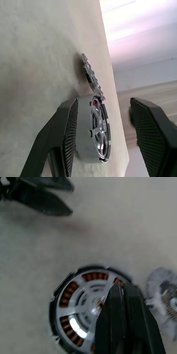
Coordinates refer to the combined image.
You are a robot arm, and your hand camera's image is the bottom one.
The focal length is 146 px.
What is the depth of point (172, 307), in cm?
15.2
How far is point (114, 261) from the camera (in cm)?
19.2
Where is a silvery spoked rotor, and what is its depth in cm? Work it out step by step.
Location: (86, 304)
Endpoints: (59, 345), (104, 266)
Apparent size = √((104 - 59)² + (345 - 266)²) = 91 px
Real size ≈ 8.0 cm
Depth = focal length · real size / apparent size = 146 · 8.0 / 91 = 12.8 cm
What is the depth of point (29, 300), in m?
0.141
